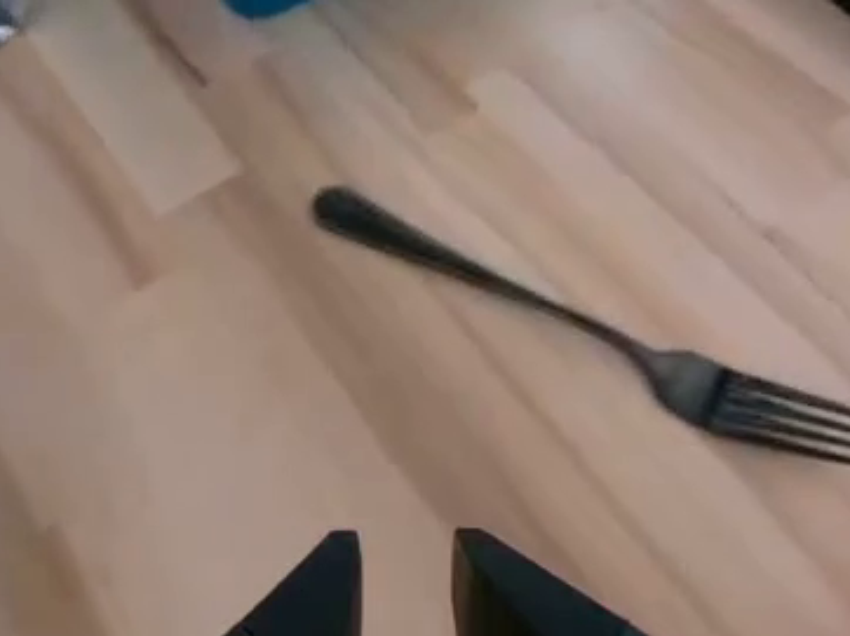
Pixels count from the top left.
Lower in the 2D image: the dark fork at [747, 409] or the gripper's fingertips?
the gripper's fingertips
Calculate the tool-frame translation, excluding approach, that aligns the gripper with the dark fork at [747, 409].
4.9 inches to the right and 1.1 inches down
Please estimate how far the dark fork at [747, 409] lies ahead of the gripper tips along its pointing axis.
around 5.6 inches
